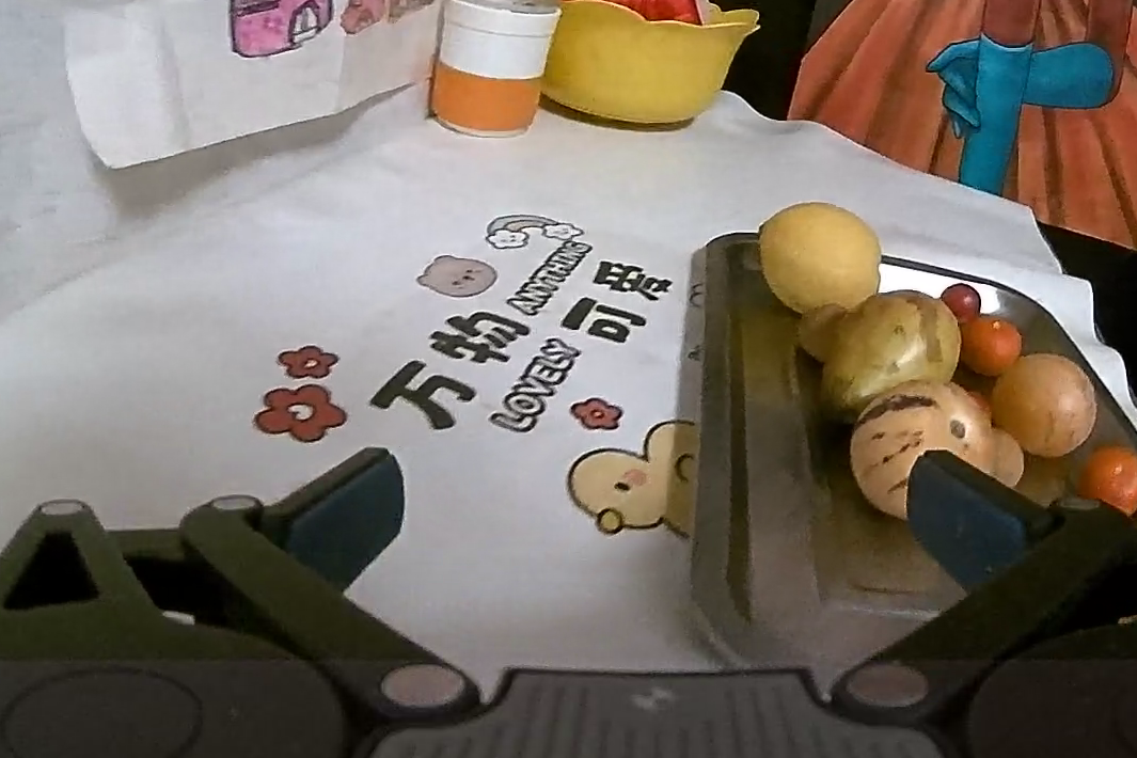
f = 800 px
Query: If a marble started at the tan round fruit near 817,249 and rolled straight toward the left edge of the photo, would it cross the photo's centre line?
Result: yes
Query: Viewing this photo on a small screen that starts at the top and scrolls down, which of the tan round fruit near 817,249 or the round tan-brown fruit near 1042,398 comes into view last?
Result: the round tan-brown fruit
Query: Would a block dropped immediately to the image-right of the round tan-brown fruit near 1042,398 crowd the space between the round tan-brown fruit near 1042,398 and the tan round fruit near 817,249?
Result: no
